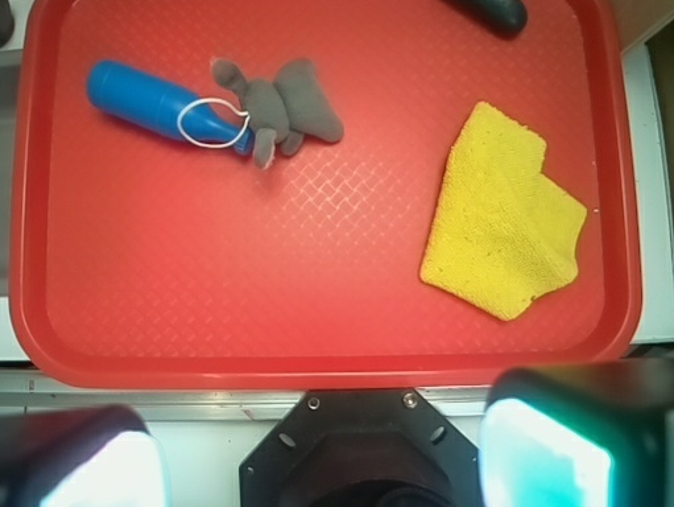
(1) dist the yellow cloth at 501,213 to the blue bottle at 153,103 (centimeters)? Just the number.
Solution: 22.4
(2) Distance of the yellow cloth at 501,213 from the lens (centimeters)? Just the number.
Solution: 27.4
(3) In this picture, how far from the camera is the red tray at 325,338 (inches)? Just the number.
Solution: 10.9
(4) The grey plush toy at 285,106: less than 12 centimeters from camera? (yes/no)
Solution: no
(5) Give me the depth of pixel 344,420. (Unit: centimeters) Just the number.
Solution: 25.9
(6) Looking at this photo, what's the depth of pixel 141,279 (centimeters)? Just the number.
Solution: 27.7
